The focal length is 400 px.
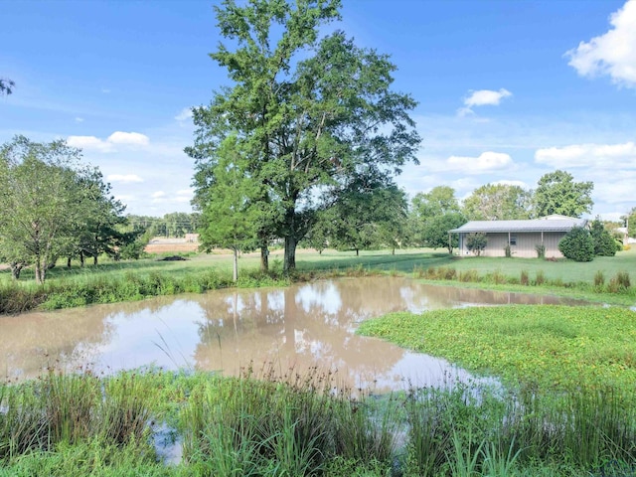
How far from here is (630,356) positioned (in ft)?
20.8

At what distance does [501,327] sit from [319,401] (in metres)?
6.33

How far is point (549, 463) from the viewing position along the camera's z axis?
315cm

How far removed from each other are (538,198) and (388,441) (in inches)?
2405

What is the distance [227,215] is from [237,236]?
1.07 m

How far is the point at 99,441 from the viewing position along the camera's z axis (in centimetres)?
347

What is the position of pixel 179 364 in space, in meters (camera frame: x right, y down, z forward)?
(-2.53, 2.29, 7.35)

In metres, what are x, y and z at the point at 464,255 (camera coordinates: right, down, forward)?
(12.53, 1.49, 34.41)

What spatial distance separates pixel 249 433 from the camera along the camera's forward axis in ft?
10.8

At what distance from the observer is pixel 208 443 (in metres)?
3.45

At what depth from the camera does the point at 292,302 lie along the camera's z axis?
1466 centimetres

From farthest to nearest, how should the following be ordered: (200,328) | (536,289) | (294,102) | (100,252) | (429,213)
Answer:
1. (429,213)
2. (100,252)
3. (294,102)
4. (536,289)
5. (200,328)

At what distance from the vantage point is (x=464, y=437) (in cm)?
335

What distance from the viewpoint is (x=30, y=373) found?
22.5 feet

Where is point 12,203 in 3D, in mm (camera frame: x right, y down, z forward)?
(-11995, -1385, 15805)

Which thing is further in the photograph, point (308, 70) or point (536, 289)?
point (308, 70)

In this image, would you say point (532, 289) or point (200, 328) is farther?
point (532, 289)

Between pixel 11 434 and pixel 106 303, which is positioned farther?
pixel 106 303

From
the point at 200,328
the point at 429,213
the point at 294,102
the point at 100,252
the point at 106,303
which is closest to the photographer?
the point at 200,328

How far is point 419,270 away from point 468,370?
1592cm

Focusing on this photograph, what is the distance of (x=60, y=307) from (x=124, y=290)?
2.12 metres

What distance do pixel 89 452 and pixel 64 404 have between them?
2.38 feet

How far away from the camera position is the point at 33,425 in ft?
11.9
